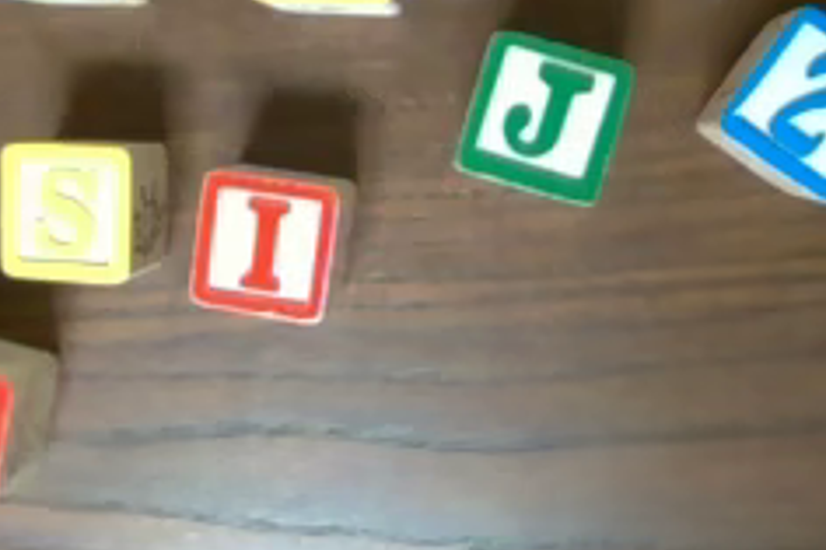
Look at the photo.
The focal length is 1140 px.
Wider than 1cm? I mean the red-framed cube at x=271, y=215. Write 1 for yes and 0 for no.
1

